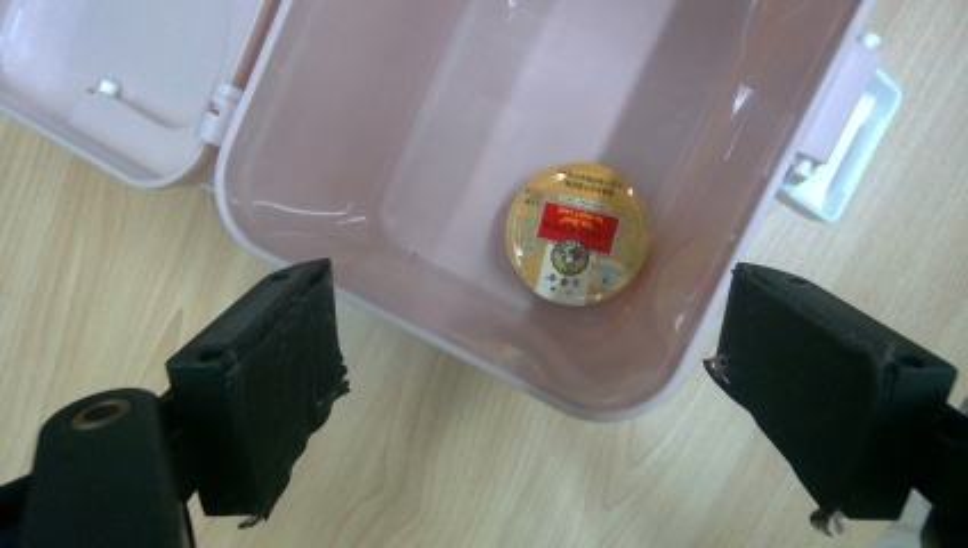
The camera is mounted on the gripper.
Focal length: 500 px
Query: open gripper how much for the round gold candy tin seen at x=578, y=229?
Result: about 6.9 cm
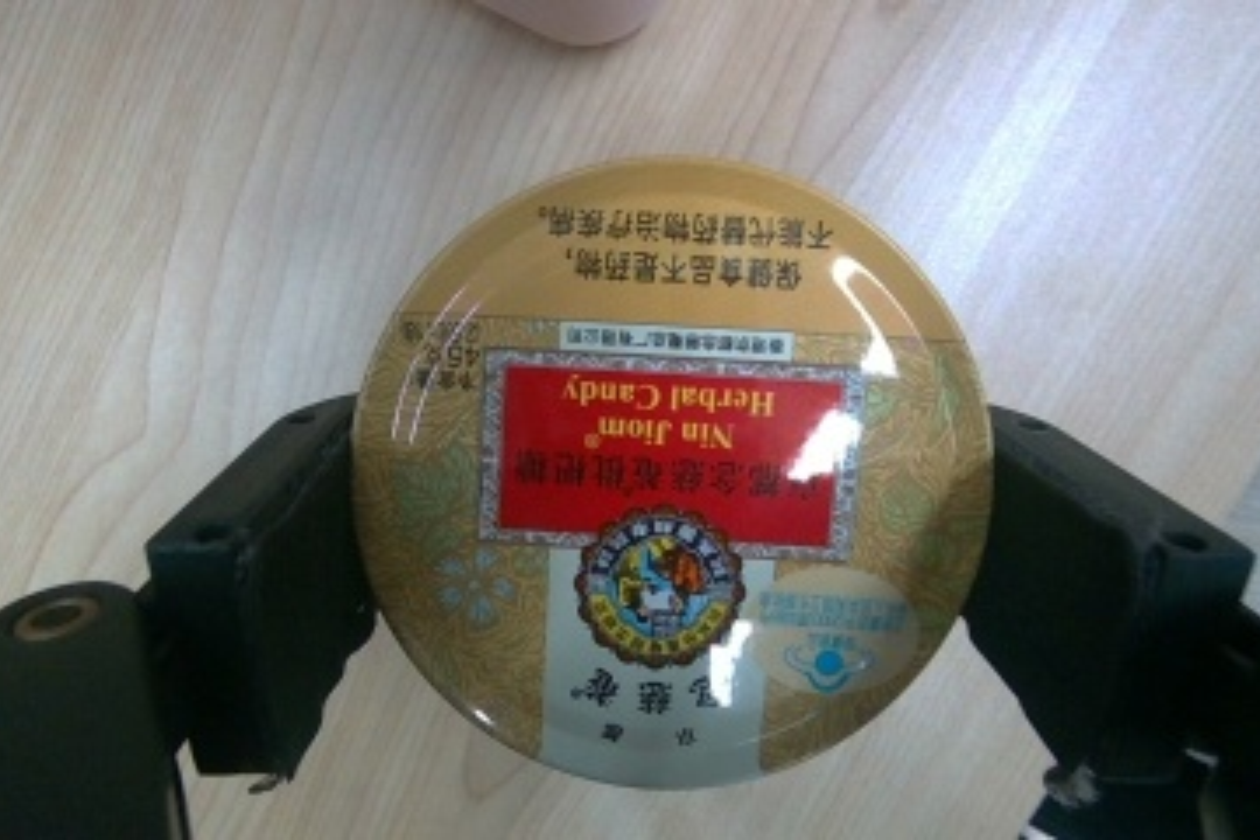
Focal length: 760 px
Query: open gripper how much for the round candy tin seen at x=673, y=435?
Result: about 6.9 cm
